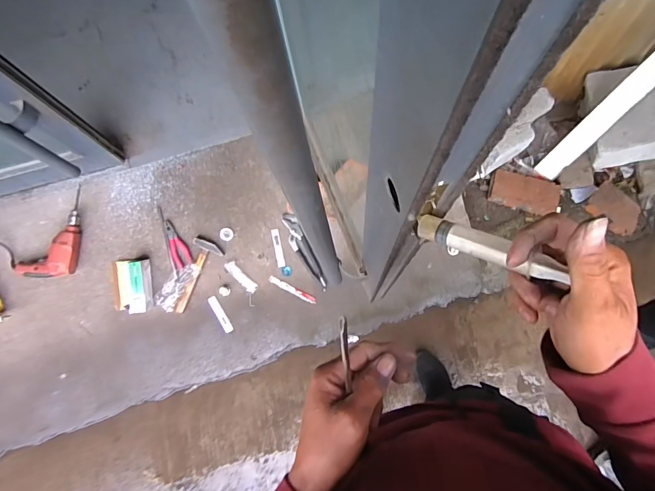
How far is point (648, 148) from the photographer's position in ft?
3.573

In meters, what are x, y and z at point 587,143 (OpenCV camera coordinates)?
(0.773, -0.302, 1.147)

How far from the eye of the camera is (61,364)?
44.90 inches

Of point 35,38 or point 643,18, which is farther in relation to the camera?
point 35,38

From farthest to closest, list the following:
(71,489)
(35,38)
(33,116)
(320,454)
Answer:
(35,38), (71,489), (33,116), (320,454)

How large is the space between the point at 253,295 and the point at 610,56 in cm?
125.8

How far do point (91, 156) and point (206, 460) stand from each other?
2.966 feet

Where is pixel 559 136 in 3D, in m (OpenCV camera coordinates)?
(0.740, -0.346, 1.235)

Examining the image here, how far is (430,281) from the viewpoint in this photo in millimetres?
1241

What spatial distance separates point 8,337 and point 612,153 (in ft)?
5.905

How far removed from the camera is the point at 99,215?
1169 mm

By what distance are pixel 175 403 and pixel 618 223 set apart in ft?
4.807

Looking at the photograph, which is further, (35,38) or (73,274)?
(35,38)

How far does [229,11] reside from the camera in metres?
0.163

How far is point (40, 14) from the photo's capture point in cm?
135.1

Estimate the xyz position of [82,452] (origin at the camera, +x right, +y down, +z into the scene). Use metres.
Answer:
(-0.693, 0.587, 1.142)

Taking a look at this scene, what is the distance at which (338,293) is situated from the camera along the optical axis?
3.969 feet

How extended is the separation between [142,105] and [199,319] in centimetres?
66.2

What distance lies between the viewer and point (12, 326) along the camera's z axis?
1.135m

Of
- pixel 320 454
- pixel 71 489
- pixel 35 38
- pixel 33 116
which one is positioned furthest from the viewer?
pixel 35 38

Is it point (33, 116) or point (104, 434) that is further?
point (104, 434)

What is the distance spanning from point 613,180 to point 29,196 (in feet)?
5.916

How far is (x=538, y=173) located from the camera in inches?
49.51
